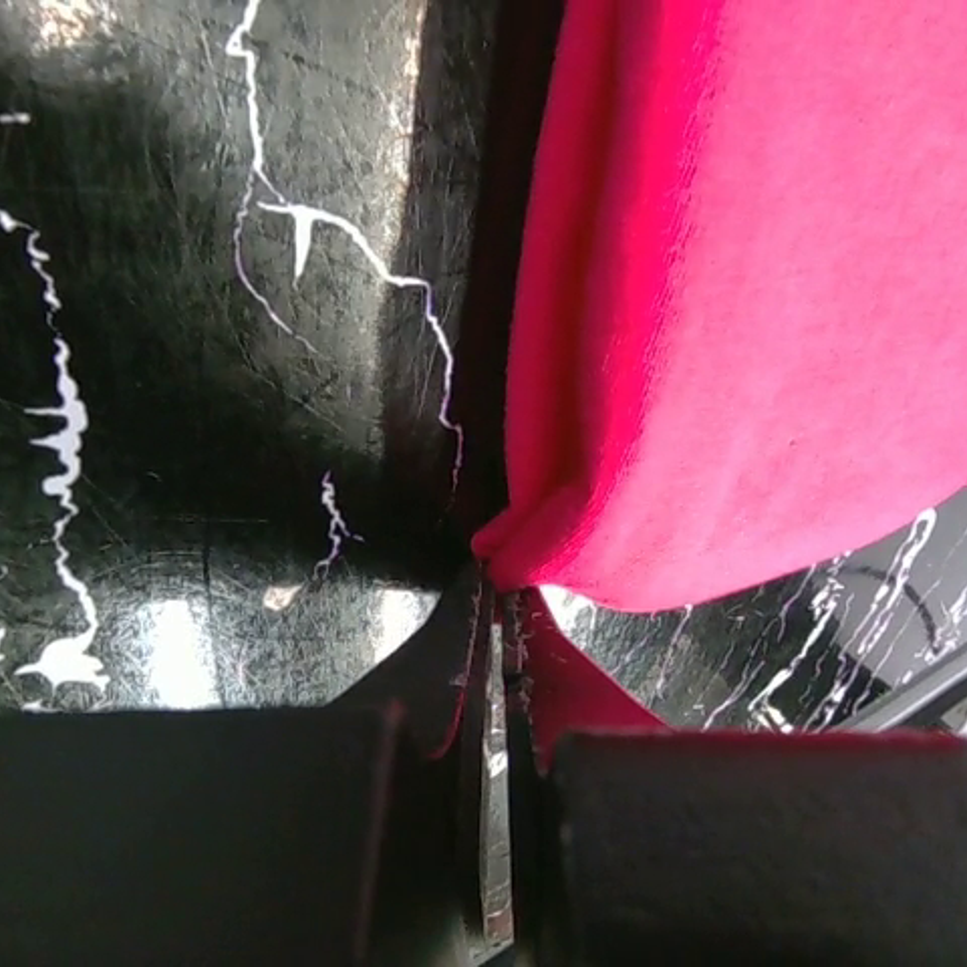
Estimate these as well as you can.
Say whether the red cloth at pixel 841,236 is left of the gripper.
No

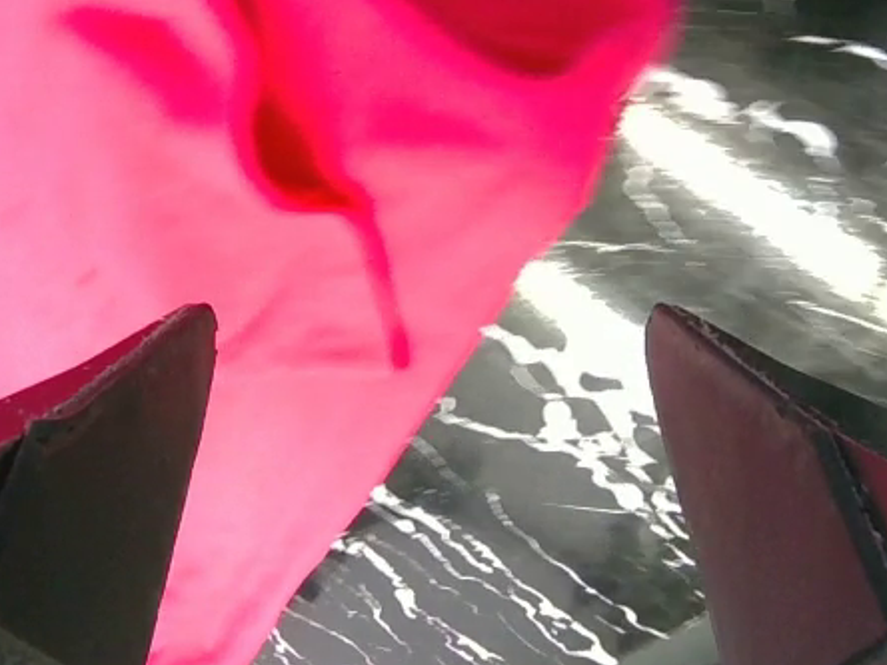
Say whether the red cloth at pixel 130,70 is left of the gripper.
Yes

